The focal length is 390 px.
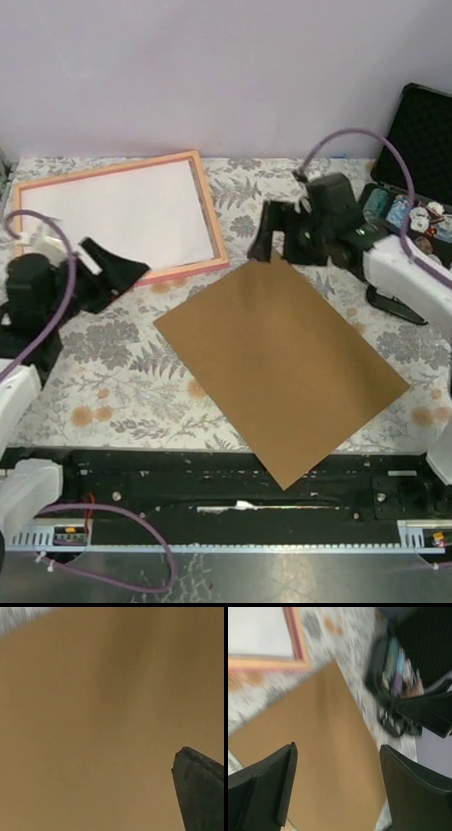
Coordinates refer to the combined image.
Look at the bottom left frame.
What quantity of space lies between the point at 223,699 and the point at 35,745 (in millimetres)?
153

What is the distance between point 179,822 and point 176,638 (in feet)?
0.42

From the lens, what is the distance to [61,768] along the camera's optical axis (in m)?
0.32

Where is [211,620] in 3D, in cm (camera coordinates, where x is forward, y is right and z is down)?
(25.9, 6.3, -6.4)

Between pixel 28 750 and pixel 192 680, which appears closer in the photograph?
pixel 192 680

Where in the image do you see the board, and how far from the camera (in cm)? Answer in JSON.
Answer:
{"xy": [148, 686], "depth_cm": 28.1}

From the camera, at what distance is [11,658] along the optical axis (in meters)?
0.32

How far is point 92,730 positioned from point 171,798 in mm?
76

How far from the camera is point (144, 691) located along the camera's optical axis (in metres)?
0.28

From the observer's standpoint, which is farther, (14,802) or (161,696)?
(14,802)

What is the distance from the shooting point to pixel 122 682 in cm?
28.7

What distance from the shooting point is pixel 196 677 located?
268mm

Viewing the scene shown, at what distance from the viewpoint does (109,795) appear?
0.30 metres

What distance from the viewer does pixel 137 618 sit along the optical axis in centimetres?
27.6

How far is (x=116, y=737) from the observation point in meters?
0.30

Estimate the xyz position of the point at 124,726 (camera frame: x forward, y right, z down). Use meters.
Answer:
(0.292, 0.008, 0.005)

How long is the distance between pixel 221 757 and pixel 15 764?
6.65 inches

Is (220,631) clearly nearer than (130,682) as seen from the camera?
Yes
